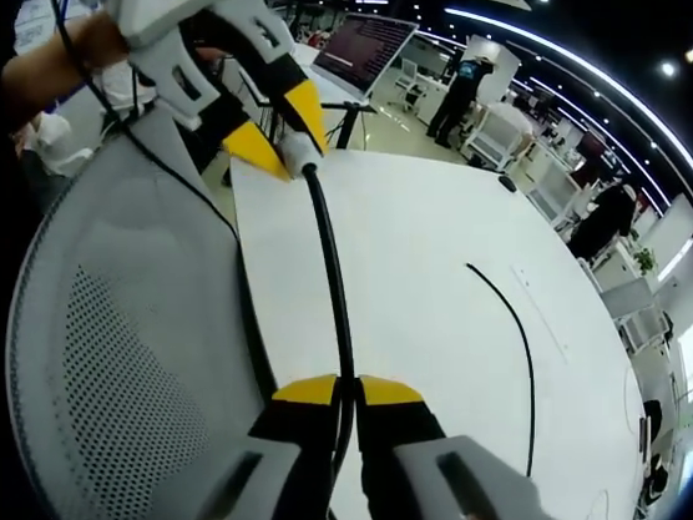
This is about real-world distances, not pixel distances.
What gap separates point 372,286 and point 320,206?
283mm

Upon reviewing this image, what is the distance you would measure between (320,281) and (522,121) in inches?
108.09

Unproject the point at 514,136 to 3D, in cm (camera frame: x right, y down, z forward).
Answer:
(168.8, -125.3, 205.0)

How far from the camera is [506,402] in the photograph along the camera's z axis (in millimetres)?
318

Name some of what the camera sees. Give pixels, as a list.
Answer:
- black cable (332, 271)

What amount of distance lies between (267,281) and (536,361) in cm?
51.1

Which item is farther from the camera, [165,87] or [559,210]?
[559,210]

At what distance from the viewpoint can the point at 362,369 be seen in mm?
304

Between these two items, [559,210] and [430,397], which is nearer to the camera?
[430,397]

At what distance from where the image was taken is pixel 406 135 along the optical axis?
3114mm

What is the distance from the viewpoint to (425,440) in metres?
0.058

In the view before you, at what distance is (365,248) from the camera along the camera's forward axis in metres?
0.441

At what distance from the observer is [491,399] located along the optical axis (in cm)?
31.7

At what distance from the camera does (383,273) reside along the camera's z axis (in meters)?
0.417

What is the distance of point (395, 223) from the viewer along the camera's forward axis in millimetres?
511

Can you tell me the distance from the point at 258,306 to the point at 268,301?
15mm

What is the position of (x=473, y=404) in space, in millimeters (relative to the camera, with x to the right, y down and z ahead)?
(182, 209, 307)

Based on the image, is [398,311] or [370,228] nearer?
[398,311]
